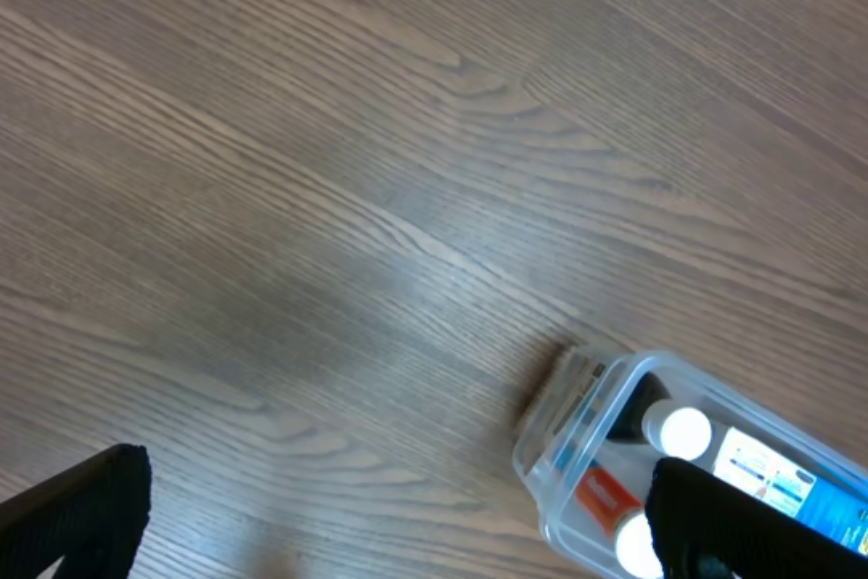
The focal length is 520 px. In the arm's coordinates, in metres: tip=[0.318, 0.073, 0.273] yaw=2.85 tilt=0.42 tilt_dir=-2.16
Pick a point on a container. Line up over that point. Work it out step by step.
Container: at (573, 415)
Going straight down, the gripper lands at: (345, 315)
Gap right in the image ~ 0.143 m
Gap up in the image ~ -0.059 m
Image right, in the arm's axes = (cos(yaw), sin(yaw)) = (cos(2.85), sin(2.85)) = (-0.958, 0.287)
Image up, in the arm's axes = (-sin(yaw), cos(yaw)) = (-0.287, -0.958)
Move = gap right * image right + gap up * image up = 0.143 * (-0.958, 0.287) + (-0.059) * (-0.287, -0.958) = (-0.120, 0.098) m
Target = tip + move = (0.318, 0.073) + (-0.120, 0.098) = (0.198, 0.171) m
Distance to move = sqrt((-0.120)**2 + 0.098**2) = 0.155 m
Lined up before moving (within 0.02 m)? 0.155 >= 0.02, so no
